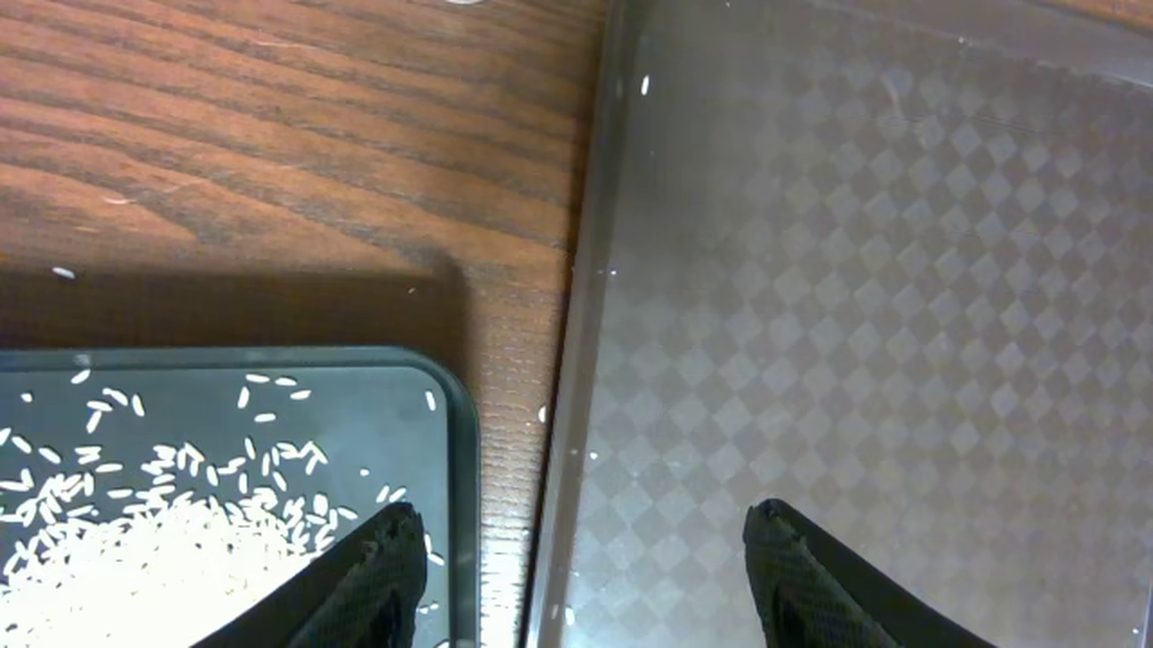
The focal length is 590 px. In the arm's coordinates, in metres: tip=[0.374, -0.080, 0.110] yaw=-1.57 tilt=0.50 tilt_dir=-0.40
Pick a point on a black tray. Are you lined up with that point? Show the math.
Black tray: pixel (366, 416)
Spot straight below the gripper: (510, 418)
Gap right in the image ≈ -0.049 m
Gap up in the image ≈ 0.001 m
Image right, in the arm's axes = (cos(yaw), sin(yaw)) = (cos(-1.57), sin(-1.57)) = (0.001, -1.000)
Image up, in the arm's axes = (-sin(yaw), cos(yaw)) = (1.000, 0.001)
Move = gap right × image right + gap up × image up = -0.049 × (0.001, -1.000) + 0.001 × (1.000, 0.001) = (0.001, 0.049) m
New position = tip + move = (0.374, -0.080) + (0.001, 0.049) = (0.375, -0.031) m
Length of the move = √(0.001² + 0.049²) = 0.049 m
Lined up (within 0.02 m)? 0.049 ≥ 0.02, so no
